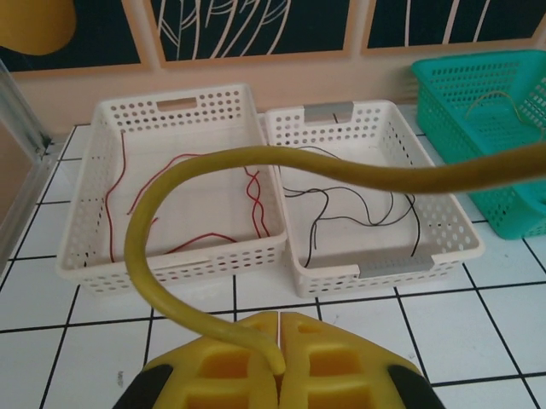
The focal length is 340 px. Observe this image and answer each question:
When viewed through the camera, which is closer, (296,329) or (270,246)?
(296,329)

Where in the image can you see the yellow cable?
(341, 166)

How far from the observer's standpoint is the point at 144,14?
0.515 metres

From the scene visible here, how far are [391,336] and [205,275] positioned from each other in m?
0.230

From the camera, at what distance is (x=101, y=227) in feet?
1.521

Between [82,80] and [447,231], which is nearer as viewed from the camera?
[447,231]

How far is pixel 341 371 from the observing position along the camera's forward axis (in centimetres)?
7.2

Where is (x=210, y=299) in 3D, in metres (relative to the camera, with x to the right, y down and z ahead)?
(-0.075, 0.114, 0.413)

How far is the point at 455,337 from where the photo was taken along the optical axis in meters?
0.378

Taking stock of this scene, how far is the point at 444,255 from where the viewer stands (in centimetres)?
35.3

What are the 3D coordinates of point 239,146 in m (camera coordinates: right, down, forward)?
(-0.056, -0.105, 0.589)

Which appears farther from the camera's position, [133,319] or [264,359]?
[133,319]

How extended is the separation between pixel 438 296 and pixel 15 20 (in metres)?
0.711

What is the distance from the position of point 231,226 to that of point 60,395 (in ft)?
0.886

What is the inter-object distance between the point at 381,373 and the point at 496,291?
44.2cm

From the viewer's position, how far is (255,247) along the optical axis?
369 millimetres

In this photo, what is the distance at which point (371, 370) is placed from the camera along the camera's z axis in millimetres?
63

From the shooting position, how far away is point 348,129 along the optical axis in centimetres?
56.5
